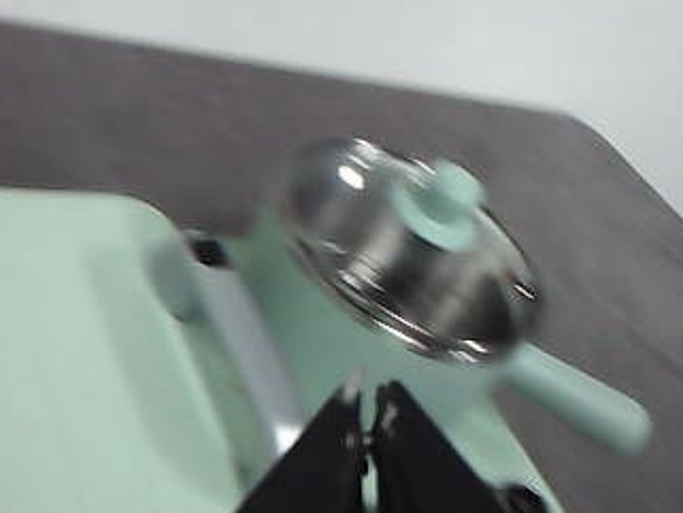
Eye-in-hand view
How long is the lid, measured along its longest visible side? Tip to tip, the lid measures about 151mm.
Find the depth of the lid. The lid is at a depth of 488mm.
